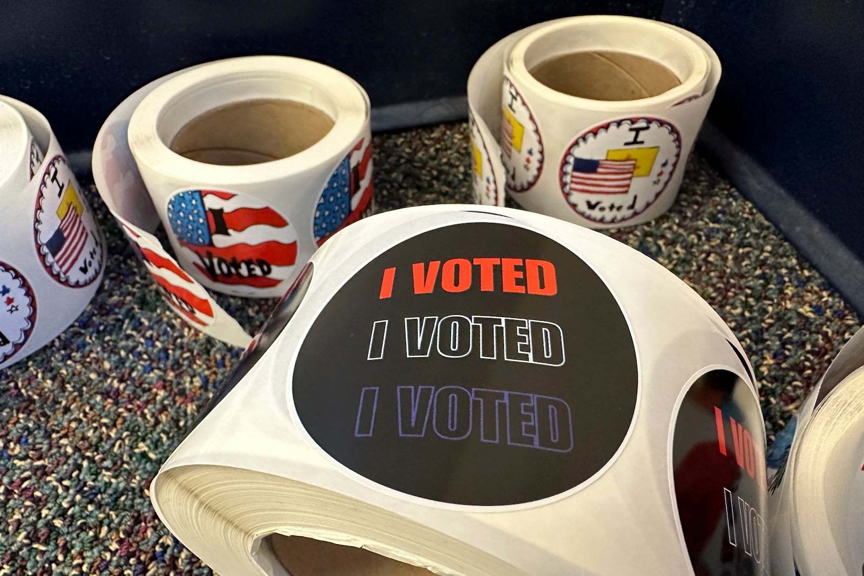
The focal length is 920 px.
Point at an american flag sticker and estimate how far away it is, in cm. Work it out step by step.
Position in the image: (67, 228)
Endpoints: (51, 161), (80, 286)
Size in the image = sqrt((80 - 51)^2 + (286 - 161)^2) = 128 px
Actual size ≈ 5.2 cm
Distance = focal length * actual size / size in the image = 920 * 5.2 / 128 = 37.4 cm
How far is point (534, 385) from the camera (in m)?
0.244
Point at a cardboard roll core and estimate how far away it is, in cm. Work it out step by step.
Position in the image: (251, 131)
Endpoints: (168, 147), (332, 121)
Size in the image = sqrt((332 - 168)^2 + (147 - 121)^2) = 166 px
Actual size ≈ 7.4 cm
Distance = focal length * actual size / size in the image = 920 * 7.4 / 166 = 41.0 cm
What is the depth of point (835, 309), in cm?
38.7
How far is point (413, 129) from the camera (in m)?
0.480
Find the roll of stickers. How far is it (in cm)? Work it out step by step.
Position in the image: (236, 178)
Endpoints: (137, 248), (360, 87)
Size in the image = sqrt((360 - 137)^2 + (248 - 87)^2) = 275 px
Actual size ≈ 11.3 cm
Distance = focal length * actual size / size in the image = 920 * 11.3 / 275 = 37.8 cm
